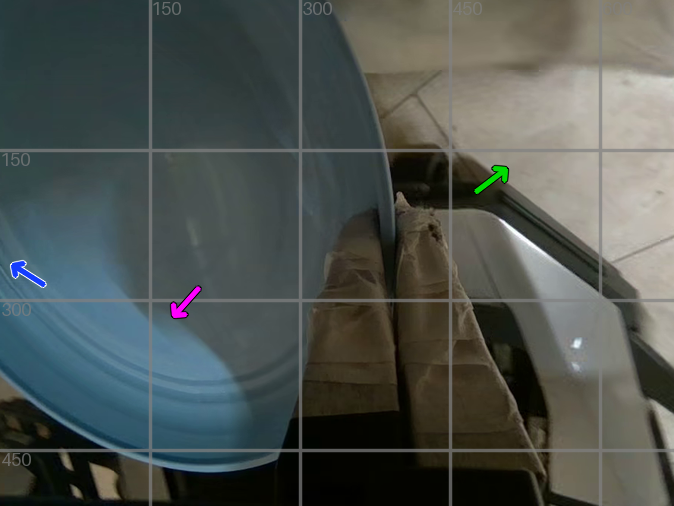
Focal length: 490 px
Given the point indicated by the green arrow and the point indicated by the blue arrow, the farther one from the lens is the point indicated by the green arrow.
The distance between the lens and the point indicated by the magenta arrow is 19.2 cm.
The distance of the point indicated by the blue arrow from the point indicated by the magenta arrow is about 6.2 cm.
